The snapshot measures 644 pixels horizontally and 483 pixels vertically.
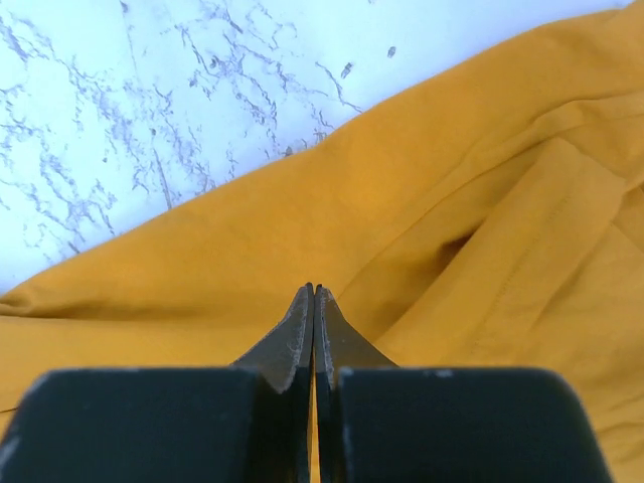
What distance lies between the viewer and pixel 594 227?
178mm

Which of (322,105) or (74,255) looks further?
(74,255)

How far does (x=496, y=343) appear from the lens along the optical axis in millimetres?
190

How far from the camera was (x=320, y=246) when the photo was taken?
0.21 metres

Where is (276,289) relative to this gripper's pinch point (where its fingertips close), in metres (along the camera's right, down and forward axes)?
(-0.022, 0.005, 0.070)

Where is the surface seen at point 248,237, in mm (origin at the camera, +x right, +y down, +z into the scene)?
(-40, -2, 221)

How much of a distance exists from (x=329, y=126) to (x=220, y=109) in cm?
6.7

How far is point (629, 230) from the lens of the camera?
0.19 meters

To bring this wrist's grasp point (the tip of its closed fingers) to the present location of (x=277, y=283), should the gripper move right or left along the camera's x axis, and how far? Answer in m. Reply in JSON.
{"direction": "left", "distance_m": 0.022}

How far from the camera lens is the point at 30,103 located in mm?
254

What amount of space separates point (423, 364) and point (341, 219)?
3.29 inches

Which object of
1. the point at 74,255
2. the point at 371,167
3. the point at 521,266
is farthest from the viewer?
the point at 74,255

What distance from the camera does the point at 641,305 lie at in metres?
0.18

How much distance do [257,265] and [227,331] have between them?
0.04 metres

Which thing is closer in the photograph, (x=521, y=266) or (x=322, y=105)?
(x=521, y=266)

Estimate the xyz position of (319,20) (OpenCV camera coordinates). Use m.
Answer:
(0.000, -0.128, 0.226)

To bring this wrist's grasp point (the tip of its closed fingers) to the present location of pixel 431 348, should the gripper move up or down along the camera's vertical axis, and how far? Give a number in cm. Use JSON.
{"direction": "down", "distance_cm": 3.0}

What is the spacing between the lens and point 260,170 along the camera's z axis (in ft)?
0.72

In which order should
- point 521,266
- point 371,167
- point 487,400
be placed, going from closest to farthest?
point 487,400 < point 521,266 < point 371,167

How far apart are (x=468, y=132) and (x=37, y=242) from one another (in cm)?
27.0

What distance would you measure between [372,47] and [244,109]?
0.268 ft

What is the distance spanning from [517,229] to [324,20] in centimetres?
15.7

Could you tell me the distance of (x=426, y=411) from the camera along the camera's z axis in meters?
0.03

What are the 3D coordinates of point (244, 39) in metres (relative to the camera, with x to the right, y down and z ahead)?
(-0.045, -0.121, 0.233)

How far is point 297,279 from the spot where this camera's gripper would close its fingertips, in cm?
6.8

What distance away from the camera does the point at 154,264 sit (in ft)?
0.75

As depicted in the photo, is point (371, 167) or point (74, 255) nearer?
point (371, 167)
